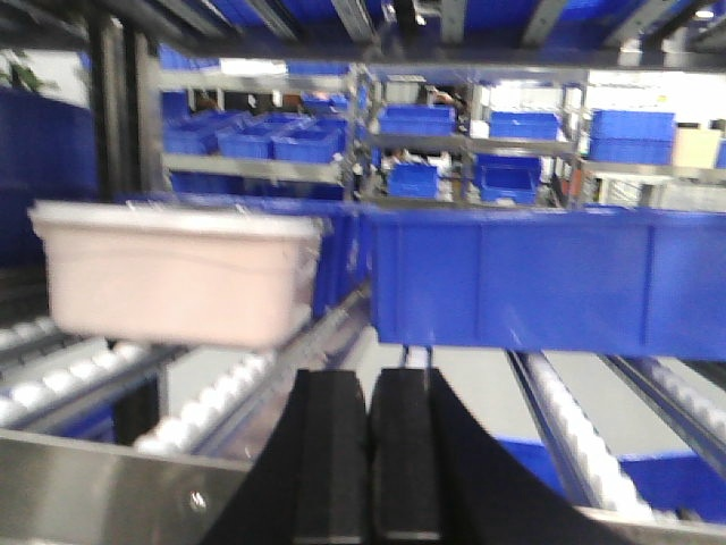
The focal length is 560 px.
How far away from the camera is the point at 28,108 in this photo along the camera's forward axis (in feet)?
3.107

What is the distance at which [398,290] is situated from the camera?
2.232 feet

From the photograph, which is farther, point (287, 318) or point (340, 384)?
point (287, 318)

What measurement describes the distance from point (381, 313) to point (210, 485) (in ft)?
1.345

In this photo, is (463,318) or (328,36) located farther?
(328,36)

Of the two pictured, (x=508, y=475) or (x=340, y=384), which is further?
(x=340, y=384)

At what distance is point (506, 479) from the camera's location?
8.1cm

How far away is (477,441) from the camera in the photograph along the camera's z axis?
9.2 centimetres

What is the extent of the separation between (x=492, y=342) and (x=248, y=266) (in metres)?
0.302

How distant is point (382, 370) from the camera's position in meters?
0.116

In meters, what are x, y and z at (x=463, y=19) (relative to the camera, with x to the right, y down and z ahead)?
(0.170, -0.391, 0.942)

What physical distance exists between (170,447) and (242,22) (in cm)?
86.7

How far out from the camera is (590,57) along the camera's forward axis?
1.014m

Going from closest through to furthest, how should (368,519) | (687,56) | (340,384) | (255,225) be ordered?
(368,519), (340,384), (255,225), (687,56)

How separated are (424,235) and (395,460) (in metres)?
0.579

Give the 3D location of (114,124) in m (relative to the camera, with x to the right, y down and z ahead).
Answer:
(-0.431, -0.227, 0.988)

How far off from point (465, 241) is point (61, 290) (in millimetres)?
458

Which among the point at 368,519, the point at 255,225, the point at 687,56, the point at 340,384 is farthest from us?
the point at 687,56

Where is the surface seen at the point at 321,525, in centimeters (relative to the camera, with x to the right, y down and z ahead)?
(-0.5, 3.5, 7.4)

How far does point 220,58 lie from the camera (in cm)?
109.5

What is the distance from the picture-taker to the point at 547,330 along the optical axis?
65.9cm

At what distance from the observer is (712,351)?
2.107 feet

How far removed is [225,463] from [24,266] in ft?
2.596
